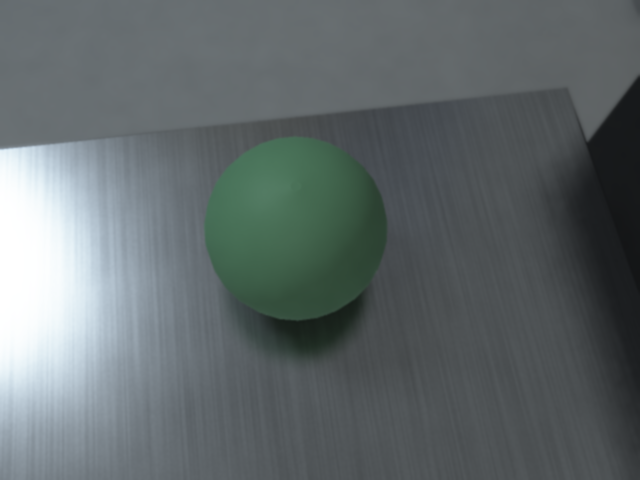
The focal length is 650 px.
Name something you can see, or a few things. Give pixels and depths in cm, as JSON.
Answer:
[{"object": "ball", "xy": [295, 228], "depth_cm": 17.6}]

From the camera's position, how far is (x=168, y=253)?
23.0 cm

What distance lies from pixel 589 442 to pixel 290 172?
5.09 inches

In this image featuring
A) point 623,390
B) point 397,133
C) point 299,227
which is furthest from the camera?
point 397,133

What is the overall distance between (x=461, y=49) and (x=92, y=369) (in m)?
1.328

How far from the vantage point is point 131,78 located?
1348mm

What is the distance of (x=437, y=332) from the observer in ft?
0.728

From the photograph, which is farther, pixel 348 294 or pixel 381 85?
pixel 381 85

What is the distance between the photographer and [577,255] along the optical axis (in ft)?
0.770

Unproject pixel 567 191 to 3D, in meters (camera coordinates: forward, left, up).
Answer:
(0.245, -0.093, 0.018)

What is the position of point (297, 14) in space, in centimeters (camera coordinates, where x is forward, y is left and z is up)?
(142.7, 4.9, 49.3)

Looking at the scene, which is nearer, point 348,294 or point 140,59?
point 348,294

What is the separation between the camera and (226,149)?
24.7 cm

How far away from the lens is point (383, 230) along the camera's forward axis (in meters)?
0.193

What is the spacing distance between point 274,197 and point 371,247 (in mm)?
32

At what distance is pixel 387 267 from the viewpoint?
23.1 centimetres

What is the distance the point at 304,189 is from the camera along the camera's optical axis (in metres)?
0.178

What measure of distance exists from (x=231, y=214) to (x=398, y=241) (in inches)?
2.95
